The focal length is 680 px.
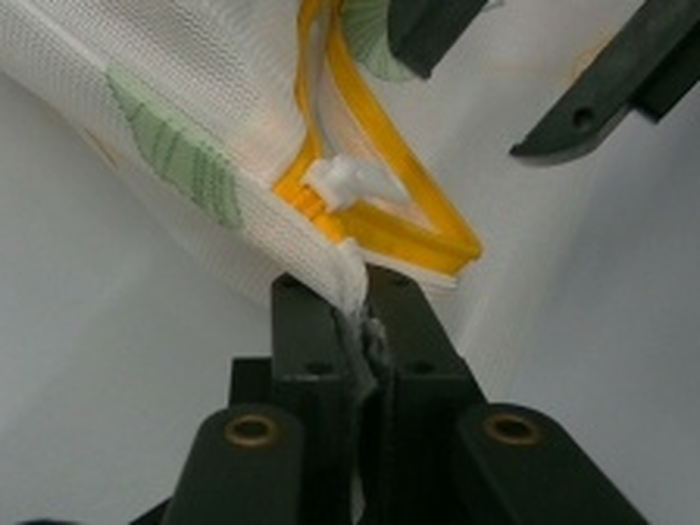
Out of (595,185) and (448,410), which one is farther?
(595,185)

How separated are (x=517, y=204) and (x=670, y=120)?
0.208 feet

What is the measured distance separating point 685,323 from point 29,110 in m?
0.180

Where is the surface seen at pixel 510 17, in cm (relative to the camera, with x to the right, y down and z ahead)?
(5.0, -7.7, 21.9)

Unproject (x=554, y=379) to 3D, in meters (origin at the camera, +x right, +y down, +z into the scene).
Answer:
(0.049, 0.028, 0.168)

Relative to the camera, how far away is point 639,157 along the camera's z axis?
0.675 feet

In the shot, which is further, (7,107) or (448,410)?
(7,107)

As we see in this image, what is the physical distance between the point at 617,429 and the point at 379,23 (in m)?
0.121

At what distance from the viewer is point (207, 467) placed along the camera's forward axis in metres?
0.065

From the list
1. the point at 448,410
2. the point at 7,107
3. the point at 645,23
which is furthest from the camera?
the point at 7,107

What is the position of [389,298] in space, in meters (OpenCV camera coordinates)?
(0.005, 0.005, 0.095)

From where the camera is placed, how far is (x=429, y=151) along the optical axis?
19.0 cm

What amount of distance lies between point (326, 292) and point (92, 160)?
0.104 meters

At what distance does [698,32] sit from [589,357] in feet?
0.264

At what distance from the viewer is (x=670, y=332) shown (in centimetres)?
18.1

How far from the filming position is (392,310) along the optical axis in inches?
3.62

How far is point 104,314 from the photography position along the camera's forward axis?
0.502 feet

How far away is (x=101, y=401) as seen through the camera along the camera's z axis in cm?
14.4

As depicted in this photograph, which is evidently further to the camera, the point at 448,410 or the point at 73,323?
the point at 73,323

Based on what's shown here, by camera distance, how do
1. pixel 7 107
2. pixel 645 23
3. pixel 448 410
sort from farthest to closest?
pixel 7 107
pixel 645 23
pixel 448 410

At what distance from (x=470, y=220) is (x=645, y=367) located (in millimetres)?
56

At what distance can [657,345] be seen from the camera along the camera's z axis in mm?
178

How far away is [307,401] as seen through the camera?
78 millimetres
